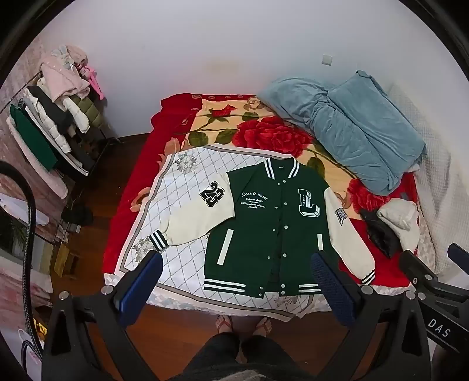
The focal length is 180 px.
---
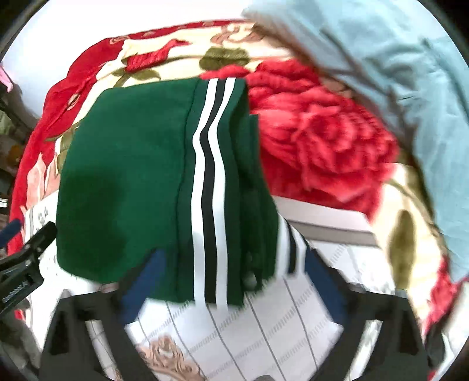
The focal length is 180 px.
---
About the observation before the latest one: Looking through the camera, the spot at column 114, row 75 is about 1.105 m away.
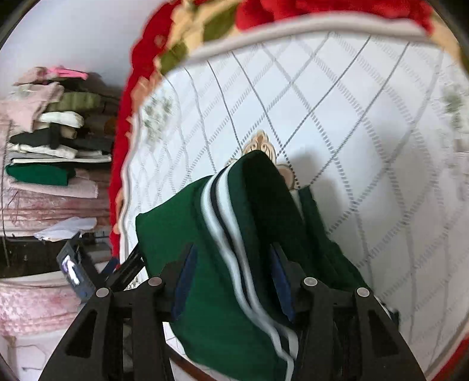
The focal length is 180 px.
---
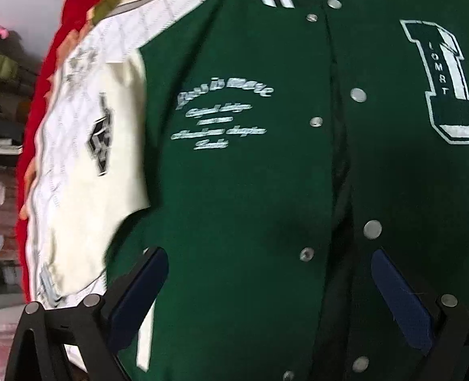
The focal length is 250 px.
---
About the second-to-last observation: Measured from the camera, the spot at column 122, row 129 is 0.555 m away.
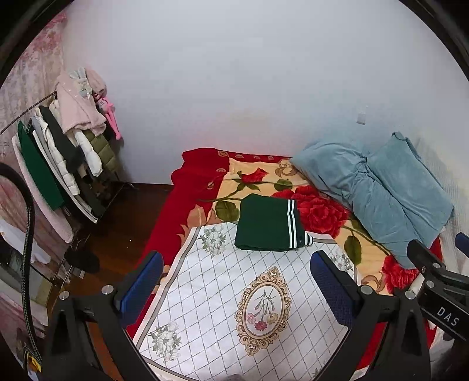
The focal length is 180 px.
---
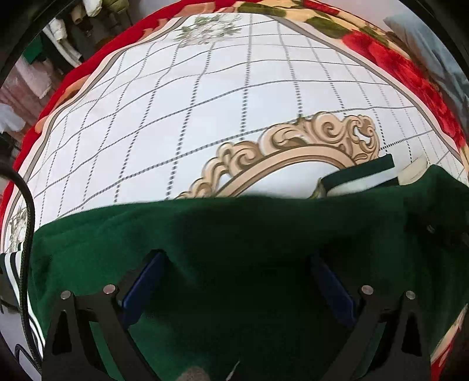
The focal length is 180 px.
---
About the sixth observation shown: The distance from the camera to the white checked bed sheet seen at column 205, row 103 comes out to 0.199 m.
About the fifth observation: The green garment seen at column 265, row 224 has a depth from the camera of 0.905 m.
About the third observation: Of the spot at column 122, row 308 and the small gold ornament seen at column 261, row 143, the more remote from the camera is the small gold ornament seen at column 261, row 143.
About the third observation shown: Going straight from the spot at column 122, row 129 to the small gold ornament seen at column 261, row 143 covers 0.565 m.
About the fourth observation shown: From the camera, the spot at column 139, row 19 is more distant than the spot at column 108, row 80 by 0.136 m.
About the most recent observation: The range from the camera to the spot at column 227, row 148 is 0.180 m.
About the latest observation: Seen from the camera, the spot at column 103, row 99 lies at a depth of 0.204 m.
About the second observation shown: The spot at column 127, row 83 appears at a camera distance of 0.302 m.
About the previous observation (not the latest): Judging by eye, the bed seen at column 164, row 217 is 0.977 m from the camera.
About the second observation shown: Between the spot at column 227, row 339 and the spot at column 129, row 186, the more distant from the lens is the spot at column 227, row 339.
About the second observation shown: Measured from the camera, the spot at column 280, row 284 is 0.197 m away.
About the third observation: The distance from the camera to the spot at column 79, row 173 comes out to 1.151 m.
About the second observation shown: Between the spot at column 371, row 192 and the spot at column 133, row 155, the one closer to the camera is the spot at column 133, row 155.
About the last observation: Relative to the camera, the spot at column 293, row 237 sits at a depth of 0.105 m.
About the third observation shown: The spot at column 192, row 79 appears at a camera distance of 0.334 m.
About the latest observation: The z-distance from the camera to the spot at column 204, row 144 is 0.182 m.
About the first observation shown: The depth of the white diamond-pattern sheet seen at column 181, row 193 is 0.915 m.
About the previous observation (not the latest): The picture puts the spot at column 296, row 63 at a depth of 0.891 m.
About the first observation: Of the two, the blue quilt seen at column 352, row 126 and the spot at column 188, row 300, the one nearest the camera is the spot at column 188, row 300.
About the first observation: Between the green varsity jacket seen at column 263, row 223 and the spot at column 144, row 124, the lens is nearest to the green varsity jacket seen at column 263, row 223.
